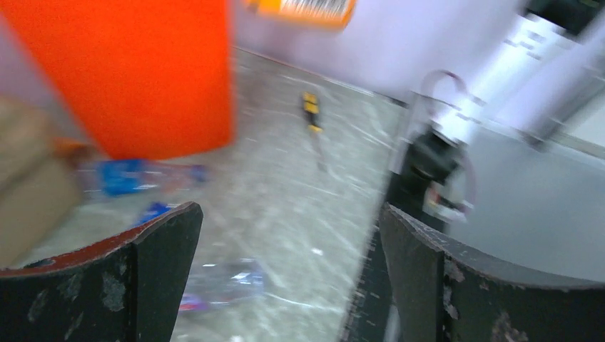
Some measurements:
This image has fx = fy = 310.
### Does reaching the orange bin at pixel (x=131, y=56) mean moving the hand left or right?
left

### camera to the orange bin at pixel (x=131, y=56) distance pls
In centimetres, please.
39.1 centimetres

